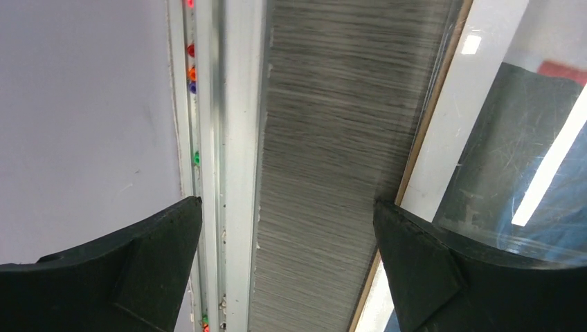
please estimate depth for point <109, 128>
175 millimeters
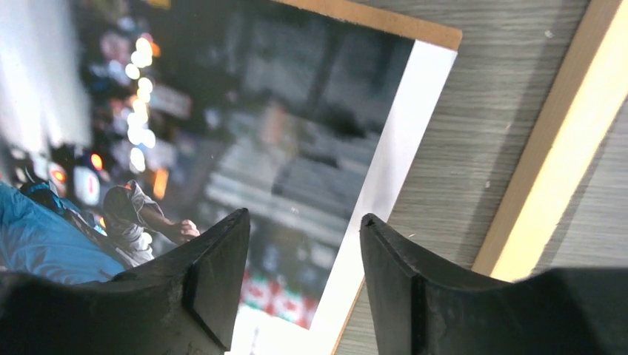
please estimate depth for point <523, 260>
141 millimeters
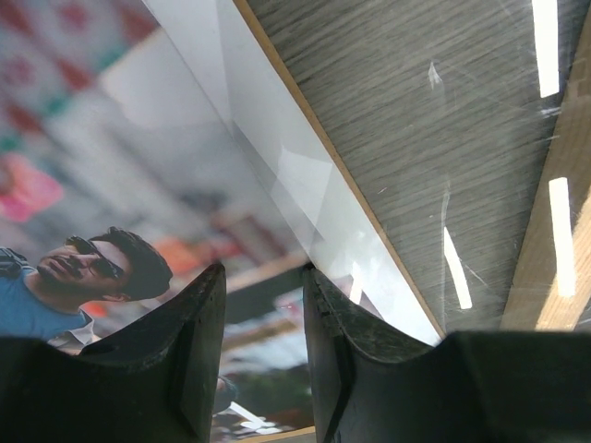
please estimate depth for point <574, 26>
99 millimeters
